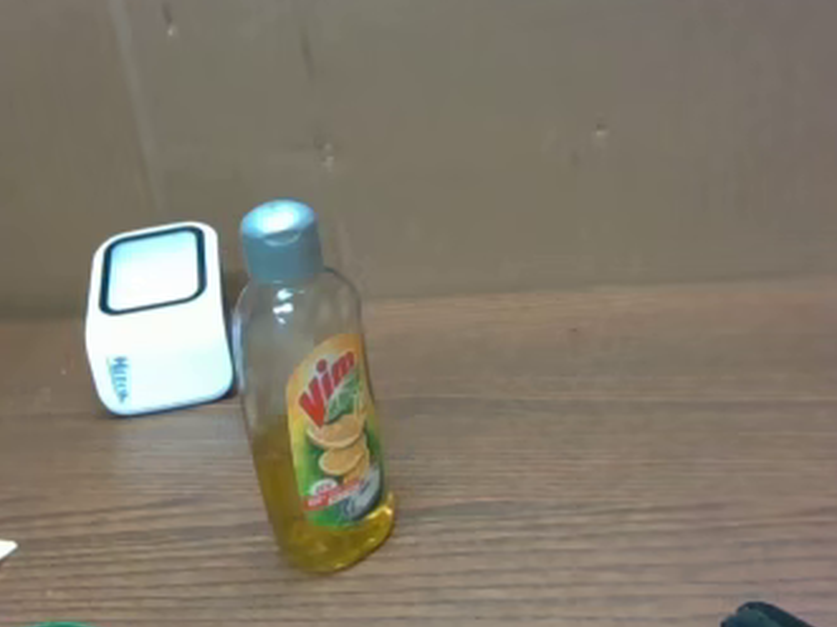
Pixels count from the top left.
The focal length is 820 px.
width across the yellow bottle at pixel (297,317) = 6 cm.
